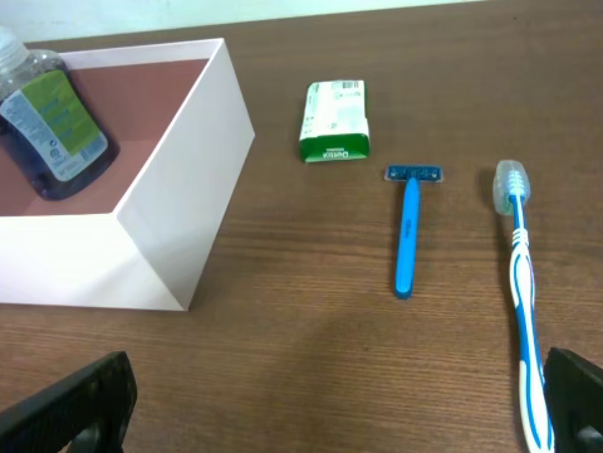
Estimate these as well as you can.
From the fingertips, how far forward (along the gripper axis) is the box at <108, 247>?
A) 11.7cm
B) 6.1cm
Answer:
A
by how far is the mouthwash bottle above or below the gripper axis in the wrist cam image
A) down 3.5cm
B) up 3.5cm
Answer:
B
Along the gripper's pointing direction, would the blue-and-white toothbrush at <513, 189> lie beyond a 40cm advance?
A) No
B) Yes
Answer:
A
how far sideways is the blue razor at <412, 174> from the tool tip
A) left 6.2cm
B) right 6.2cm
Answer:
B
What forward distance along the approach axis separates the fingertips from the mouthwash bottle?
A) 23.4cm
B) 36.8cm
Answer:
A
Would a 10cm advance of the TCP along its approach vector fall short of the blue razor at <412, 174>?
A) Yes
B) No
Answer:
A
